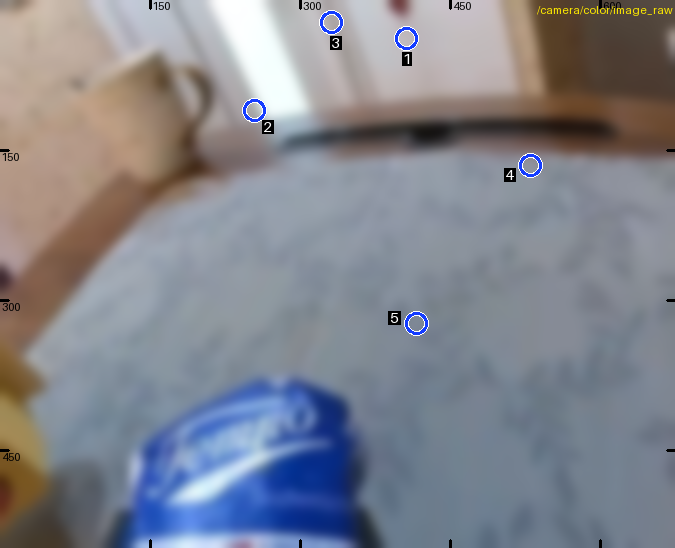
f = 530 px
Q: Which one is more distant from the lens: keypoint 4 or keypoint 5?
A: Keypoint 4
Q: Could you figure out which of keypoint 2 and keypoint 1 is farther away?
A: Keypoint 2
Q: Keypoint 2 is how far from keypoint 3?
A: 1.5 feet
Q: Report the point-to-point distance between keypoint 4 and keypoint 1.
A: 4.8 feet
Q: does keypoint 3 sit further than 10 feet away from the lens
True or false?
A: False
